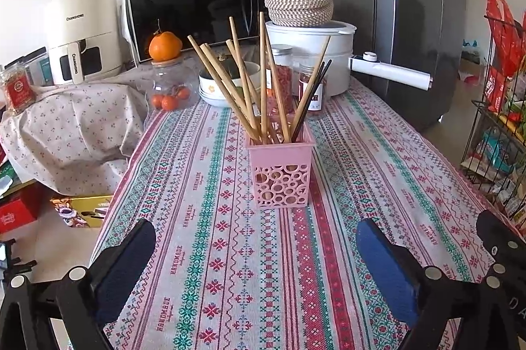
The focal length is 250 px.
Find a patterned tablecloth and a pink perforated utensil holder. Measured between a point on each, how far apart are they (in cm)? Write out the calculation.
Patterned tablecloth: at (217, 253), depth ≈ 26.9 cm
Pink perforated utensil holder: at (282, 172), depth ≈ 28.7 cm
Gap in the image plane ≈ 12.0 cm
Depth gap = 28.7 − 26.9 = 1.8 cm
Distance = √(gap in the image plane² + depth gap²) = √(12.0² + 1.8²) = 12.1 cm
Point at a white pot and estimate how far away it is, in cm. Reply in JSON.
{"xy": [339, 45], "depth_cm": 50.4}
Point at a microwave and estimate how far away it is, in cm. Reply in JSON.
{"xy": [197, 8], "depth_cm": 59.1}
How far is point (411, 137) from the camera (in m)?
0.435
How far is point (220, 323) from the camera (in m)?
0.196
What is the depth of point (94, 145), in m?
0.616
